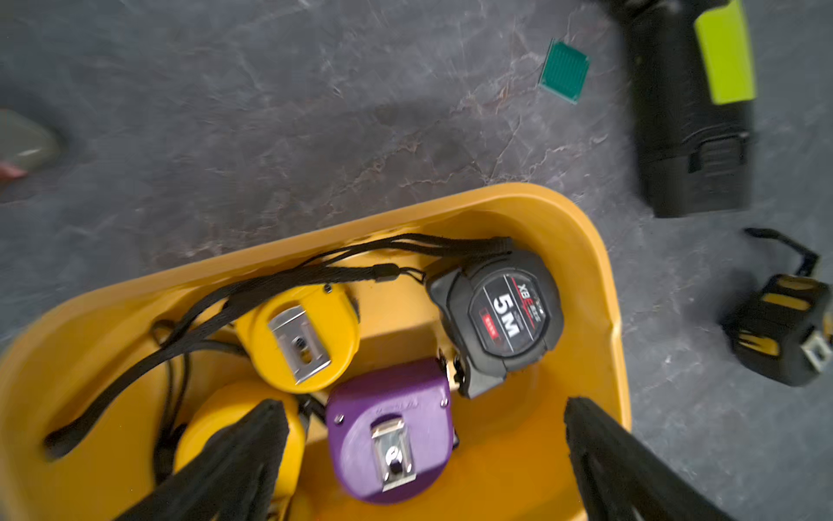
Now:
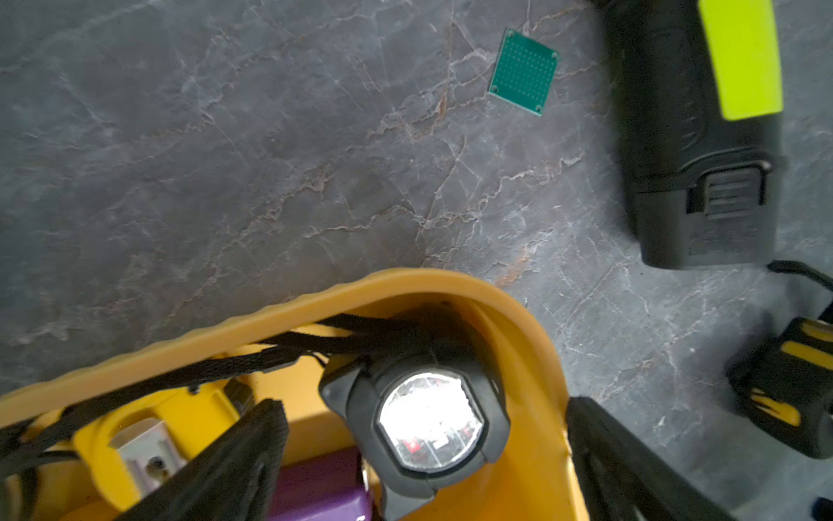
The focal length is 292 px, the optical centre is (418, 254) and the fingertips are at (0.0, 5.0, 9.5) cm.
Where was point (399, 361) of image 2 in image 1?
[488, 264]
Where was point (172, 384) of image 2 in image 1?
[313, 278]
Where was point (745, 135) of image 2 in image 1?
[728, 115]
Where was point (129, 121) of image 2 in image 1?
[281, 90]
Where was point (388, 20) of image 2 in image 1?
[469, 27]
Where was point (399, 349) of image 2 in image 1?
[487, 255]
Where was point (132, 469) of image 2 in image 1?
[283, 345]
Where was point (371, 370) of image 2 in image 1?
[466, 271]
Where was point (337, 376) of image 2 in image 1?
[440, 276]
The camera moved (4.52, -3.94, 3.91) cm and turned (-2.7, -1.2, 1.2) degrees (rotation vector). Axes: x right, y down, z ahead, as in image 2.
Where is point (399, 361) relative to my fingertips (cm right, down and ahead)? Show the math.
Match in image 1: (488, 264)
Lens distortion: small
With the camera's turn undone = (488, 264) rotated by (2.7, 1.2, -1.2) degrees = (495, 249)
Disparity in y = 249 - 361 = -112 px
Pixels from centre = 249 - 254 = -5 px
Depth = (focal length * move down - pixels from centre * move ahead) / disparity = (292 * (-3.94) - (-5) * 3.91) / (-112) = (-1150.48 - (-19.55)) / (-112) = -1130.93 / (-112) = 10.1 cm
Right of the camera ~ -0.6 cm
Down from the camera ~ 3.5 cm
Offset = (right, down, depth) - fingertips = (-0.6, 3.5, 10.1) - (0.0, 5.0, 9.5) = (-0.6, -1.5, 0.6) cm
Between the fingers? maybe
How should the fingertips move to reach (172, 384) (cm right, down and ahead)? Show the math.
Match in image 1: (313, 278)
Lens distortion: small
With the camera's turn undone = (313, 278) rotated by (2.7, 1.2, -1.2) degrees = (321, 266)
Disparity in x = 321 - 172 = 149 px
Pixels from centre = 321 - 418 = -97 px
Depth = (focal length * move right - pixels from centre * move ahead) / disparity = (292 * 4.52 - (-97) * 3.91) / 149 = (1319.84 - (-379.27)) / 149 = 1699.11 / 149 = 11.4 cm
Right of the camera ~ -9.7 cm
Down from the camera ~ 4.8 cm
Offset = (right, down, depth) - fingertips = (-9.7, 4.8, 11.4) - (0.0, 5.0, 9.5) = (-9.7, -0.2, 1.9) cm
Between the fingers? no
